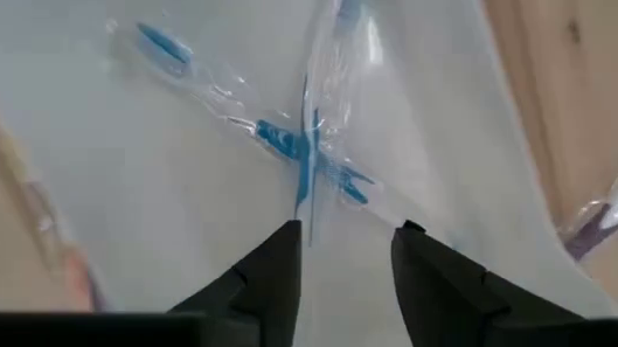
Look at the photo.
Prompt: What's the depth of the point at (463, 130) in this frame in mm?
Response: 183

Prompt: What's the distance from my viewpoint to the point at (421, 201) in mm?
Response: 185

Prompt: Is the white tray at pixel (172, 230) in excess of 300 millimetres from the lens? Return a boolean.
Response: False

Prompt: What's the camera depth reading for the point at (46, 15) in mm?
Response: 160

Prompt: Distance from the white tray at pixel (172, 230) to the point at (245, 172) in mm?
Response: 45

